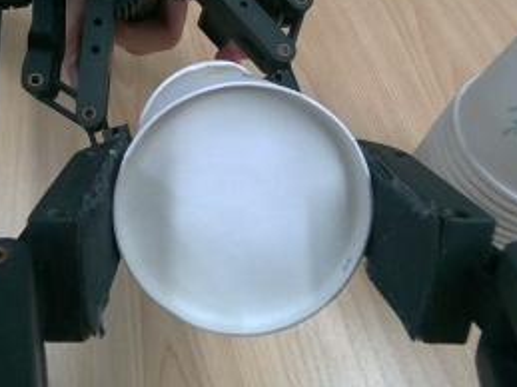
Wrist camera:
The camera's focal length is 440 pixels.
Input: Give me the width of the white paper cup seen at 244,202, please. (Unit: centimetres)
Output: 5
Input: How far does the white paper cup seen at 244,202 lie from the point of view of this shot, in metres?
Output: 0.09
